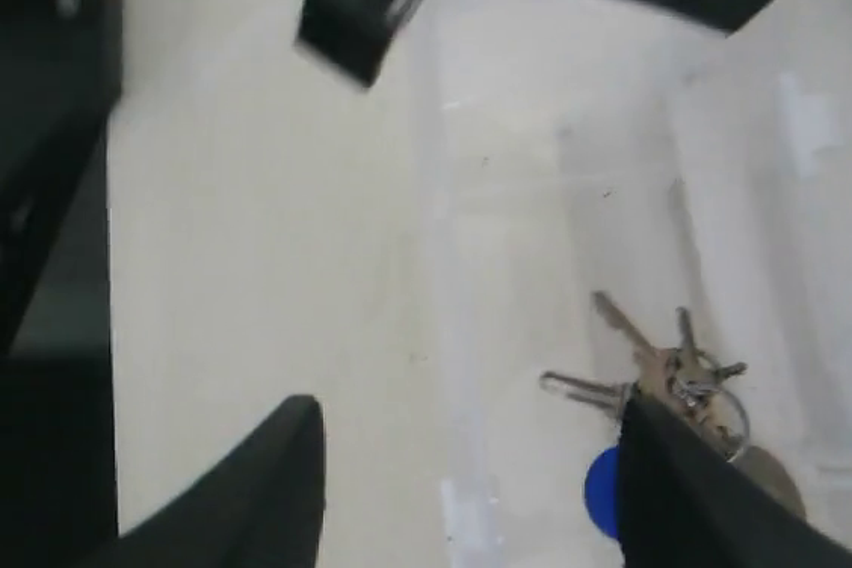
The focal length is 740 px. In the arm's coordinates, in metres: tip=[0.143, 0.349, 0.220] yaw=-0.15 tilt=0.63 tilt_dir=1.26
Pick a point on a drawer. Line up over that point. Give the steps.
Drawer: pixel (453, 296)
Where the gripper would land: (410, 447)
Offset right in the picture: about 0.018 m
Offset up in the picture: about 0.069 m
Picture right, in the arm's axes = (cos(yaw), sin(yaw)) = (cos(-0.15), sin(-0.15)) = (0.989, -0.149)
Picture up, in the arm's axes = (-sin(yaw), cos(yaw)) = (0.149, 0.989)
Move = offset right * picture right + offset up * picture up = 0.018 * (0.989, -0.149) + 0.069 * (0.149, 0.989) = (0.028, 0.066) m
Goal = tip + move = (0.143, 0.349) + (0.028, 0.066) = (0.171, 0.415) m
Length of the move = sqrt(0.028^2 + 0.066^2) = 0.072 m
Lined up before moving (within 0.02 m)? 0.072 >= 0.02, so no
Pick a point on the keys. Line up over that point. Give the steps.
Keys: pixel (674, 367)
Where the gripper would land: (410, 447)
Offset right in the picture: about 0.126 m
Offset up in the picture: about 0.038 m
Picture right, in the arm's axes = (cos(yaw), sin(yaw)) = (cos(-0.15), sin(-0.15)) = (0.989, -0.149)
Picture up, in the arm's axes = (-sin(yaw), cos(yaw)) = (0.149, 0.989)
Move = offset right * picture right + offset up * picture up = 0.126 * (0.989, -0.149) + 0.038 * (0.149, 0.989) = (0.130, 0.019) m
Goal = tip + move = (0.143, 0.349) + (0.130, 0.019) = (0.273, 0.368) m
Length of the move = sqrt(0.130^2 + 0.019^2) = 0.131 m
Lined up before moving (within 0.02 m)? 0.131 >= 0.02, so no
